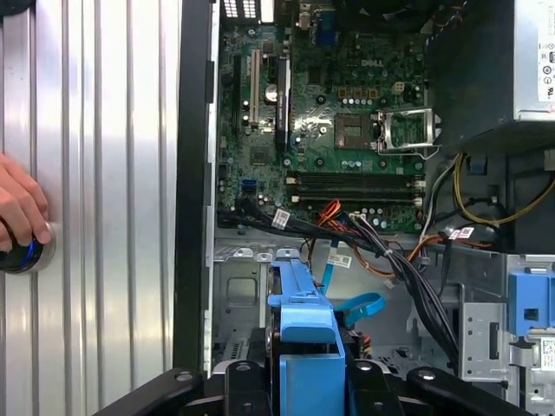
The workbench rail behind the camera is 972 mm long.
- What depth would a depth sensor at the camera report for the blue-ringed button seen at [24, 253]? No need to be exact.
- 0.38 meters
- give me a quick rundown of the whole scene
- An open desktop PC case shows a green Dell motherboard, with a bundle of dark and colored cables running below it. A gripper with blue parts reaches in from the bottom edge. On the left, a person's hand rests on a dark round object with a blue ring, over a ribbed metal surface.
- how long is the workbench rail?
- 972 mm
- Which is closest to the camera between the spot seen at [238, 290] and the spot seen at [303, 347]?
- the spot seen at [303, 347]
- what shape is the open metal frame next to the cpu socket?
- It's a roughly rectangular frame with an open middle.
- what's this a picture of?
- A gripper camera view looking into an open desktop computer with its motherboard and cabling exposed.
